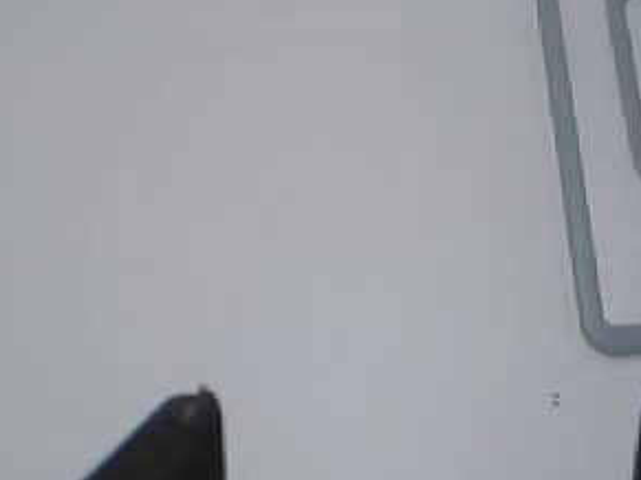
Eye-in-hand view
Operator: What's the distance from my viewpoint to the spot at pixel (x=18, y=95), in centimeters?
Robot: 46 centimeters.
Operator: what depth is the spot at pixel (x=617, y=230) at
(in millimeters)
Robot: 400 millimeters.
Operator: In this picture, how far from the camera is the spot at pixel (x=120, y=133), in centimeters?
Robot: 45 centimeters.
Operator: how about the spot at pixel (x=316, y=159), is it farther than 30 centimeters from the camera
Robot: Yep.
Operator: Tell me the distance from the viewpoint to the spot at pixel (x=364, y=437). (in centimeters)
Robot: 39 centimeters.
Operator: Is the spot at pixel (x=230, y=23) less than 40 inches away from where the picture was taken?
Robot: Yep.
